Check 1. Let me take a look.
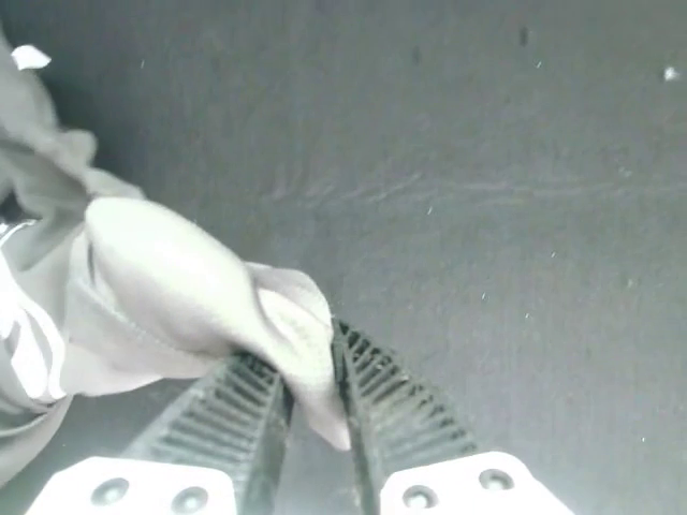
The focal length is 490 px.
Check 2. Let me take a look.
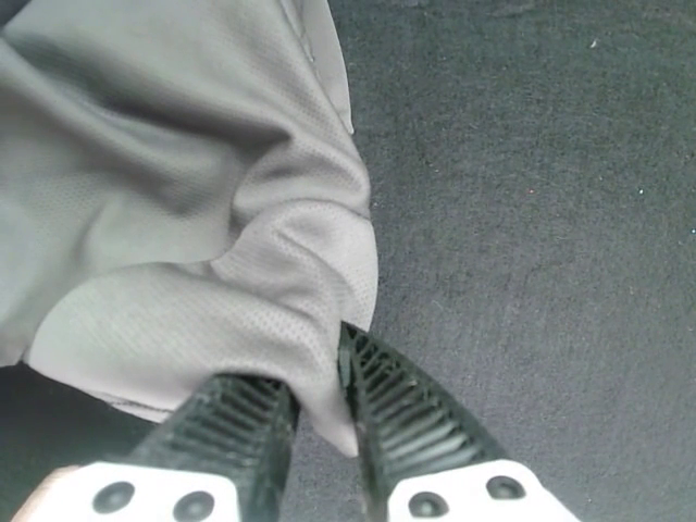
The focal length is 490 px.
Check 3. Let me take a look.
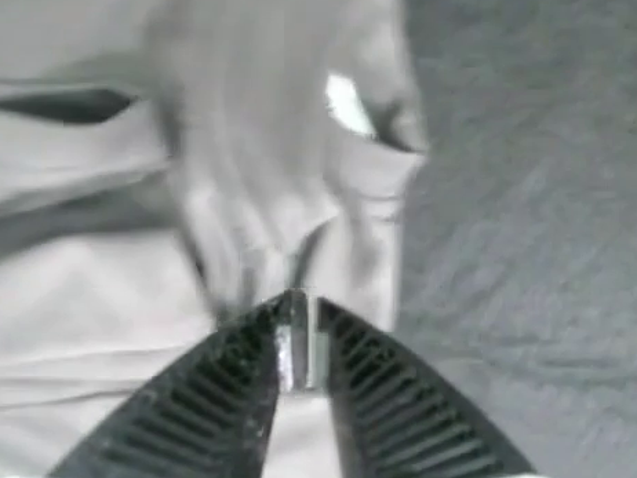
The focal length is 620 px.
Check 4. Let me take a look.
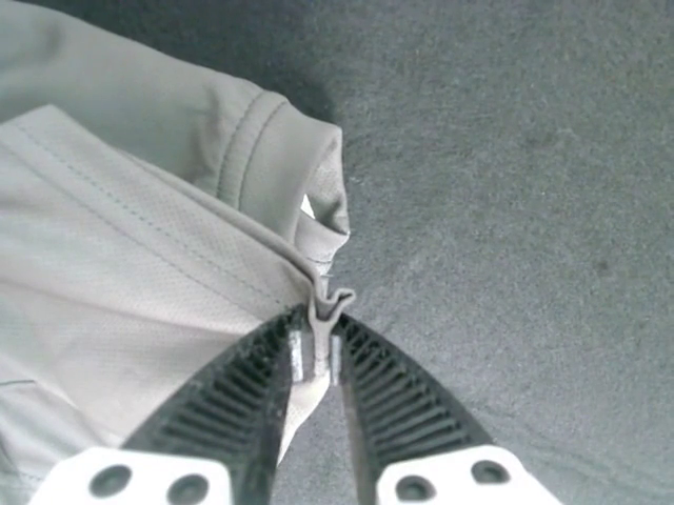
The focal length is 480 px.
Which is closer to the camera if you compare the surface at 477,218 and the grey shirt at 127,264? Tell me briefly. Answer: Looks like the grey shirt at 127,264.
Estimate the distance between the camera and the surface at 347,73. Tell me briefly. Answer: Around 0.174 metres.
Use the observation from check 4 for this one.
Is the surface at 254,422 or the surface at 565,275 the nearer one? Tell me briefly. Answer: The surface at 254,422 is nearer.
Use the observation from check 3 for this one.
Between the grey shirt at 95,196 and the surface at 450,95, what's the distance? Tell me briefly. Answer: Just about 0.094 metres.
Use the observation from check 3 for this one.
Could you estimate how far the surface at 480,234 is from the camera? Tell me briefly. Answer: It's about 0.172 metres away.
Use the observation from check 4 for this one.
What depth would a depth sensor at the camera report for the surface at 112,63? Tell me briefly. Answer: Maybe 0.152 metres.
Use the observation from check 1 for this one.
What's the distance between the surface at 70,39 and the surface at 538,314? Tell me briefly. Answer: That's roughly 0.321 metres.
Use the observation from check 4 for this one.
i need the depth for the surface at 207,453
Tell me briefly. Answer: Its depth is about 0.082 metres.
